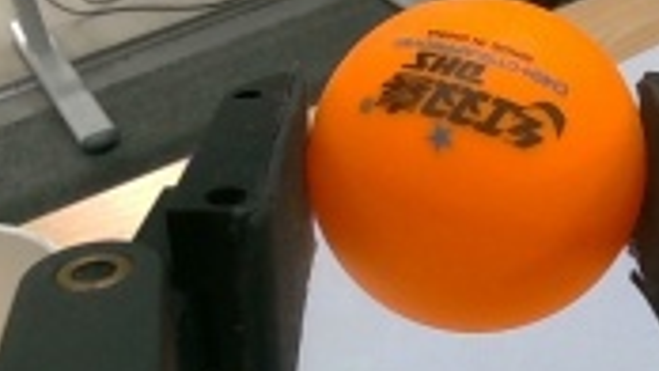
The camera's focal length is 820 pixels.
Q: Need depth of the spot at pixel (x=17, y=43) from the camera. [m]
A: Its depth is about 1.874 m.
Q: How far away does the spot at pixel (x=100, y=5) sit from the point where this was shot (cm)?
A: Around 200.9 cm.
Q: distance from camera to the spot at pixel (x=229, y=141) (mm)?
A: The camera is 92 mm from the spot at pixel (x=229, y=141).
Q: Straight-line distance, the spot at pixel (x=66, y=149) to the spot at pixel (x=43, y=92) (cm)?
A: Roughly 20.8 cm in a straight line.
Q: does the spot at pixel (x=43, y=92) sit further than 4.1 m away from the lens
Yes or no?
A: no
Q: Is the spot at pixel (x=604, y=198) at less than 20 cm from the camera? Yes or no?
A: yes
